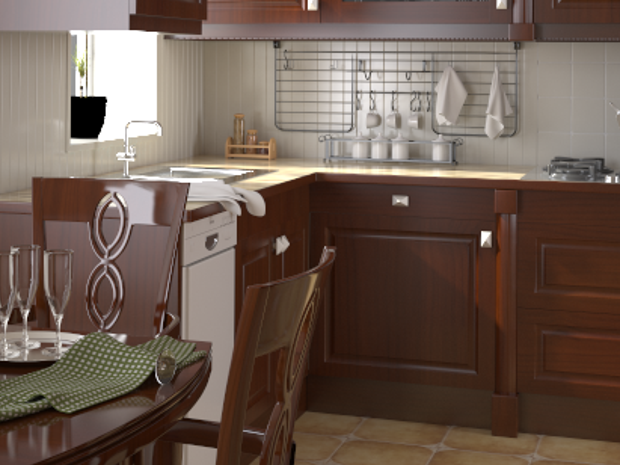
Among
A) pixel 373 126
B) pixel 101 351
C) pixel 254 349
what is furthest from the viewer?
pixel 373 126

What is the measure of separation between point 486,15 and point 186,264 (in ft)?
5.21

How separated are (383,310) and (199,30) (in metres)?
1.21

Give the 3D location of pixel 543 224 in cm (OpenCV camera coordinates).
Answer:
(74, -3, 434)

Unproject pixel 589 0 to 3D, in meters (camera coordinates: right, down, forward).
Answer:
(0.90, -0.75, 4.33)

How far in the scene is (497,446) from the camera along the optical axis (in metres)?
4.31

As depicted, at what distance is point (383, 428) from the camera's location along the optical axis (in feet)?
14.7

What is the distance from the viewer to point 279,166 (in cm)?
466

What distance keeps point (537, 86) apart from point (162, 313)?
2.57 m

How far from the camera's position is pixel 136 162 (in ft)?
14.9

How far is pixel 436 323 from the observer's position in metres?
4.46

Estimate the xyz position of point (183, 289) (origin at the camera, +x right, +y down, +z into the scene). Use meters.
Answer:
(-0.32, 0.14, 3.38)

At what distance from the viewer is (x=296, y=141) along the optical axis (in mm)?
5113

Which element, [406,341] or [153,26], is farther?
[406,341]

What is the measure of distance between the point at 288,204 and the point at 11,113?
1014 millimetres

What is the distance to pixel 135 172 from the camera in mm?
4268

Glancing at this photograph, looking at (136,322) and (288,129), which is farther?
(288,129)

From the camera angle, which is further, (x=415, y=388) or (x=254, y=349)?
(x=415, y=388)

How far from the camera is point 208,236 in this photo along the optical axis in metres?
3.52

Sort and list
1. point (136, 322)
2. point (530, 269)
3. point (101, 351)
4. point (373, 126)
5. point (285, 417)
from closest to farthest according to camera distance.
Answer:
point (285, 417) < point (101, 351) < point (136, 322) < point (530, 269) < point (373, 126)

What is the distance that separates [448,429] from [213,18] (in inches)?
62.5

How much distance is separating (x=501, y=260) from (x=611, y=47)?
0.96 meters

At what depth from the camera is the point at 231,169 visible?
4.44 m
